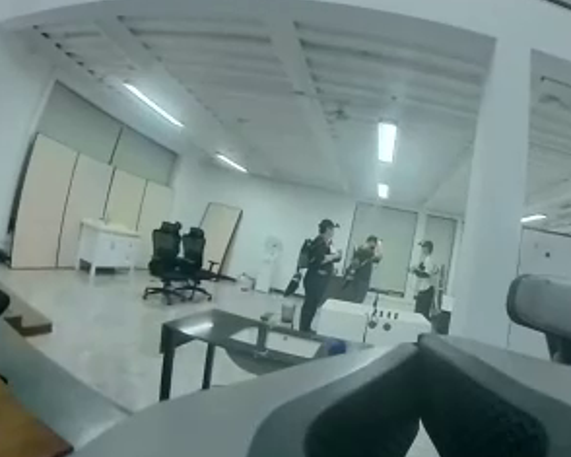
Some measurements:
The estimated depth of the spot at pixel column 234, row 47 from the camera is 2.58 m.
The scene depth at the spot at pixel column 201, row 59 is 2.98 m.
The spot at pixel column 568, row 22 sits 0.91 m from the camera.
The image puts the spot at pixel column 311, row 255 at a depth of 4.00 m.
The image puts the spot at pixel column 177, row 386 at a depth of 2.36 m.
The spot at pixel column 220, row 18 has a depth from the camera of 2.23 m.
